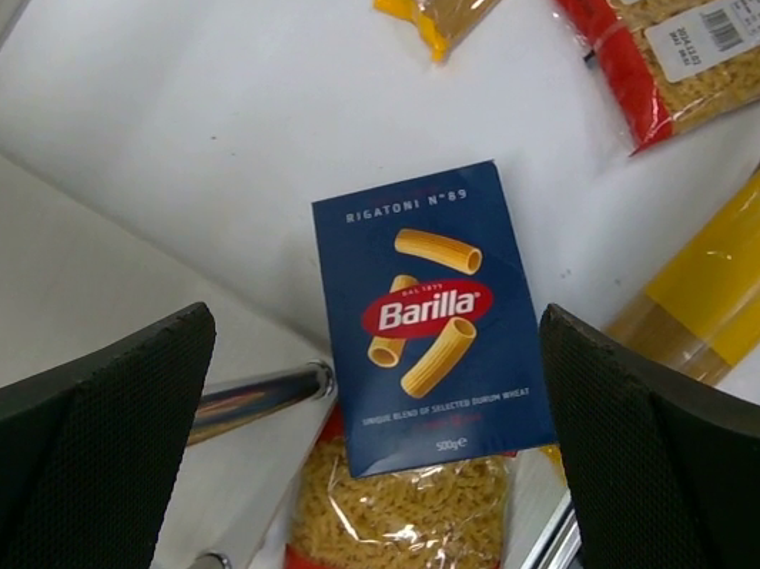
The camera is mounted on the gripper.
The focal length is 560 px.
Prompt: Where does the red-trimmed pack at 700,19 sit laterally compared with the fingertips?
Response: 22.5 cm to the right

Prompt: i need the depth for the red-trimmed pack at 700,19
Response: 40.2 cm

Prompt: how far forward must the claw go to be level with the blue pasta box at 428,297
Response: 13.5 cm

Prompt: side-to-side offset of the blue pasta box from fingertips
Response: 2.7 cm to the right

